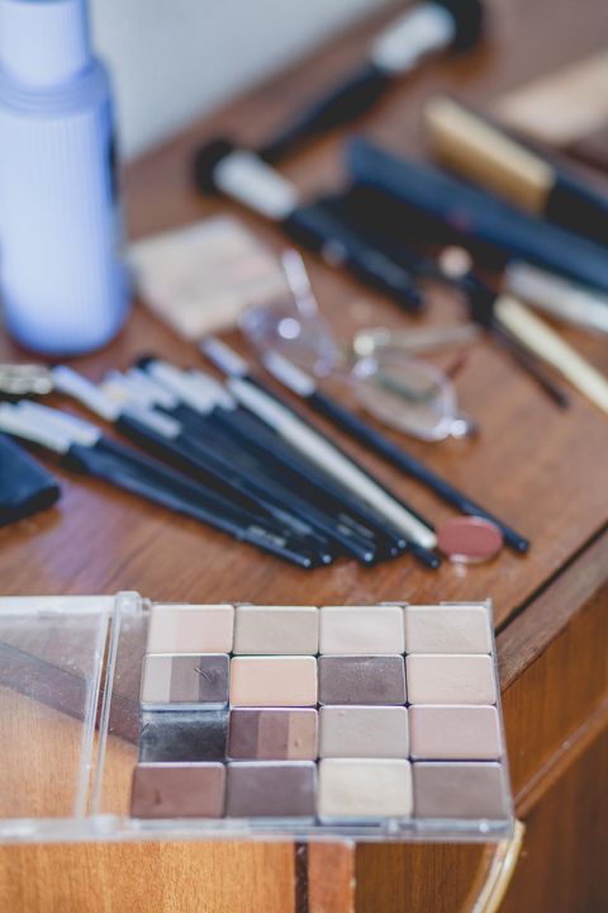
<question>What's the end-to-end length of the beige eyeshadow pan at pixel (460, 790)?
Options: 0.6 in | 1.1 in | 0.4 in</question>
<answer>1.1 in</answer>
<question>the depth at the eyeshadow palette at pixel (324, 718)?
Options: 43.0 in | 8.8 in | 14.9 in | 25.3 in</question>
<answer>25.3 in</answer>
<question>Is the beige eyeshadow pan at pixel (460, 790) nearer to the camera than the eyeglasses, or the other way round?
Options: the beige eyeshadow pan | the eyeglasses</question>
<answer>the beige eyeshadow pan</answer>
<question>What is the depth value of the black brush handle at pixel (181, 497)?
Options: 10.0 in | 28.6 in | 16.9 in | 5.9 in</question>
<answer>28.6 in</answer>
